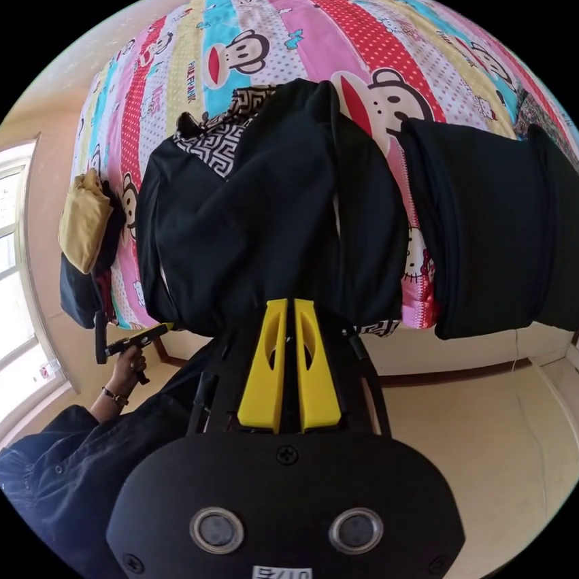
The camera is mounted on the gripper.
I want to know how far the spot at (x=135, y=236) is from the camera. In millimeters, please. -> Measured from the camera, the spot at (x=135, y=236) is 439 millimeters away.
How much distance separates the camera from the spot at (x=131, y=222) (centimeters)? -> From where the picture was taken, the spot at (x=131, y=222) is about 43.3 centimeters away.
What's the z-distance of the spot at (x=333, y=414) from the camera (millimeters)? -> The z-distance from the camera to the spot at (x=333, y=414) is 56 millimeters.
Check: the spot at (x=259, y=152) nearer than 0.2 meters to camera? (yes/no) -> No
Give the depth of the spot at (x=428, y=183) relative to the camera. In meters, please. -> The distance between the lens and the spot at (x=428, y=183) is 0.231 meters.
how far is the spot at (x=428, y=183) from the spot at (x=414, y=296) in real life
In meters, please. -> Taking depth into account, the spot at (x=414, y=296) and the spot at (x=428, y=183) are 0.188 meters apart.
